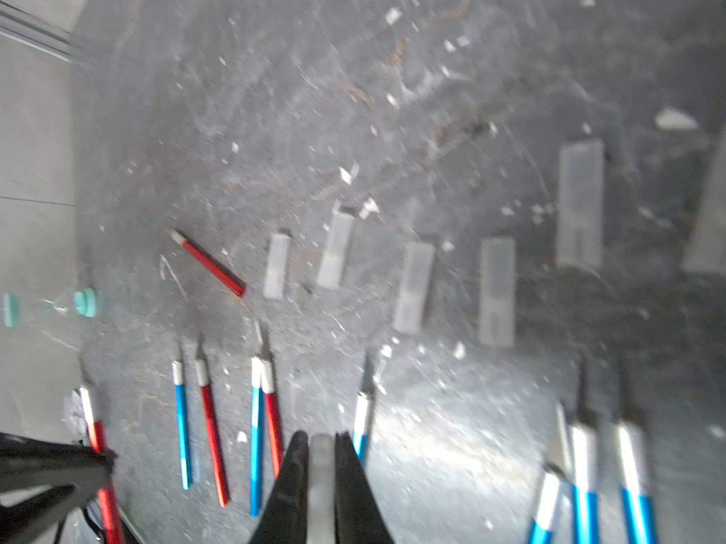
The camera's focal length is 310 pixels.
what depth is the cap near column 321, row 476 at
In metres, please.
0.075 metres
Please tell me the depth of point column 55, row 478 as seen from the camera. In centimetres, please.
14.2 centimetres
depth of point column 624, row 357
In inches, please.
4.7 inches
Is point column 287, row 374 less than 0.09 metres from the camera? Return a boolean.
false
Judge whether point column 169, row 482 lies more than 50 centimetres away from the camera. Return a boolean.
false
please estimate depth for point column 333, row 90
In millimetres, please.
179 millimetres
